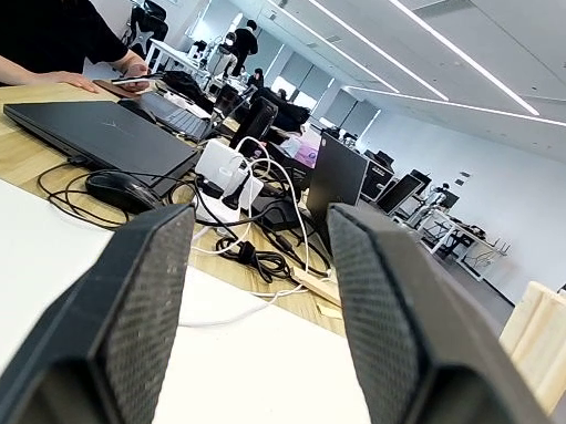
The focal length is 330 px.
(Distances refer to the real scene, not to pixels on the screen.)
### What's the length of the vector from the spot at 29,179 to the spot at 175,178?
25 cm

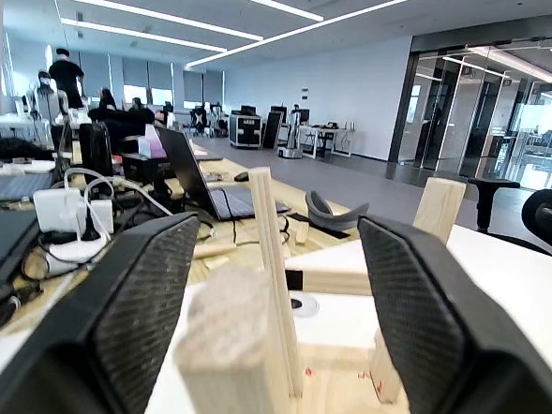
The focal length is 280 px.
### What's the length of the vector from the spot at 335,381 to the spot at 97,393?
25 cm

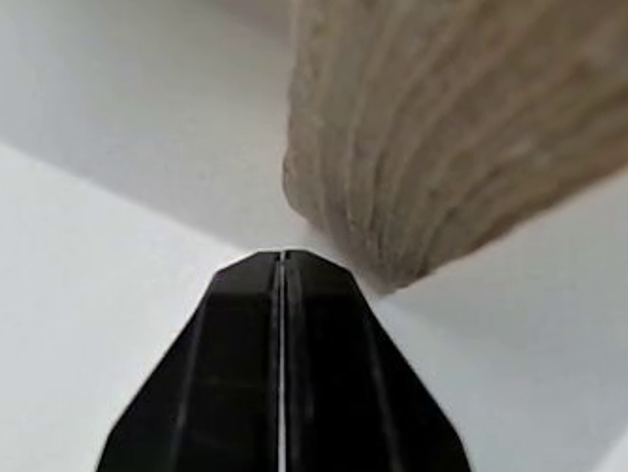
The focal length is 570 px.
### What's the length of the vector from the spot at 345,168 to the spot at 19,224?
7 cm

